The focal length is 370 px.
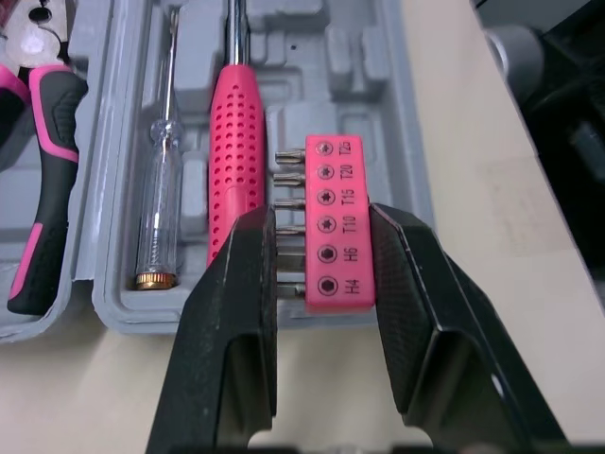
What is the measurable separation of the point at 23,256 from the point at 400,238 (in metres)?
0.128

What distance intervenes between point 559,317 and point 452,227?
49 mm

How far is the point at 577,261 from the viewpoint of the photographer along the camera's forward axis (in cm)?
13.8

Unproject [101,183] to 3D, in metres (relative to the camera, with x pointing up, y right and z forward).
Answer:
(0.015, -0.073, 0.132)

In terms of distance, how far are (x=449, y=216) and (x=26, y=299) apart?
15.3 centimetres

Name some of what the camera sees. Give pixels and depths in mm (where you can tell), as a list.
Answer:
- slim clear-handled tester screwdriver (162, 209)
- pink plastic bit holder (333, 220): 91 mm

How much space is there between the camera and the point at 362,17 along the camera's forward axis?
0.167 metres

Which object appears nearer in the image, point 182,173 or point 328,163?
point 328,163

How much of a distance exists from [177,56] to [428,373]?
15.3cm

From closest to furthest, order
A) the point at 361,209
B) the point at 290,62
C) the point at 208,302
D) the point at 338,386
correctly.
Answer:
1. the point at 208,302
2. the point at 361,209
3. the point at 338,386
4. the point at 290,62

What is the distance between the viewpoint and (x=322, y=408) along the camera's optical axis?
119 mm

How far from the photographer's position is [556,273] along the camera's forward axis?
13.7 cm

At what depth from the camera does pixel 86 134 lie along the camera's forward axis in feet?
0.462

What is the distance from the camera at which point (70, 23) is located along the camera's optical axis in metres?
0.163

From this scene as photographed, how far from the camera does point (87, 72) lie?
6.21 inches

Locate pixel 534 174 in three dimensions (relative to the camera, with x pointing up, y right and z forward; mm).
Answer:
(21, 94, 149)

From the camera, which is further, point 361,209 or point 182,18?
point 182,18

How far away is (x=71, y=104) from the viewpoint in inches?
5.89
